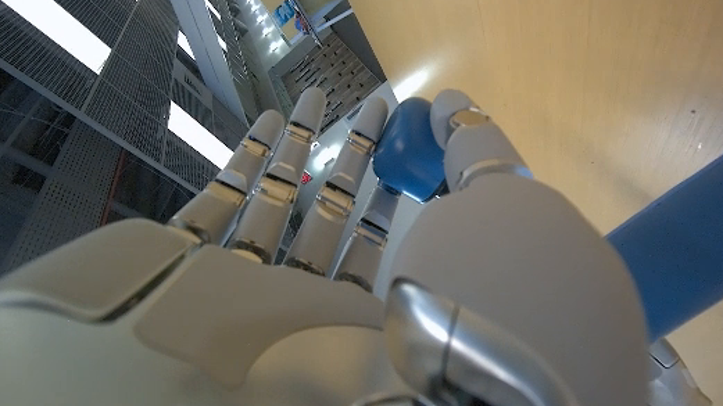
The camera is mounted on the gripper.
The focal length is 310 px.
How much farther away does pixel (215, 82) sit than pixel (0, 184) (feet)? Roughly is fine. Format: JSON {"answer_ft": 9}
is pixel (125, 24) closer than 7 ft to the camera
Format: JSON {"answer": false}
Tell me the distance from the viewpoint to pixel (680, 124). (Unit: feet) Roughly is fine. Format: JSON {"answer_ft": 1}
Give the 3D distance separating pixel (29, 46) and pixel (215, 82). (Unit: feet) Roughly is fine. Format: JSON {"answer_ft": 9}
What distance separates pixel (49, 43) from pixel (680, 124) (feet)? Roughly is fine. Format: JSON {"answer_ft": 11}
Camera-to-pixel (29, 46) range (feet)? Roughly is fine. Format: JSON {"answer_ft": 7}
Is the separation between pixel (600, 2) and the camera under 0.45 ft? Format: JSON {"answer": false}
